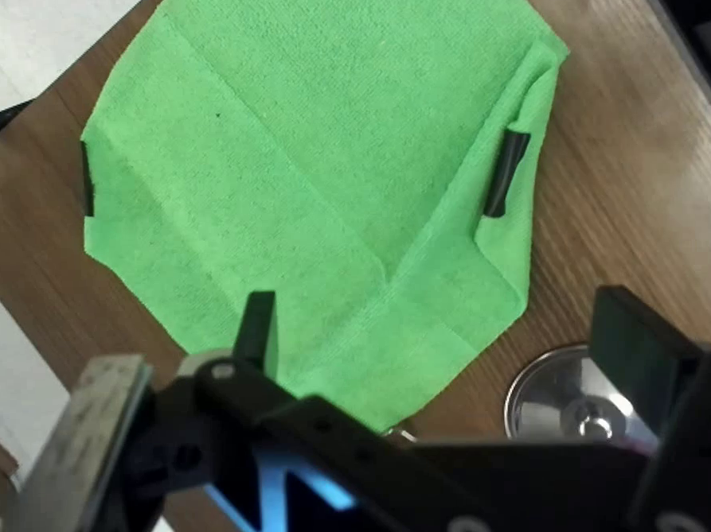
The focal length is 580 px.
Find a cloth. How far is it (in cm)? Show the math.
Pixel: (322, 83)
Edges: (82, 137), (532, 210)
Size in pixels = sqrt((532 - 82)^2 + (210 - 137)^2) = 456 px
Actual size: about 27.8 cm
Distance from the camera = focal length * actual size / size in pixels = 580 * 27.8 / 456 = 35.4 cm
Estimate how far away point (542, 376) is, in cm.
34.3
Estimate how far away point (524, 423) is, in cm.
35.0
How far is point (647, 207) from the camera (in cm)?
31.8
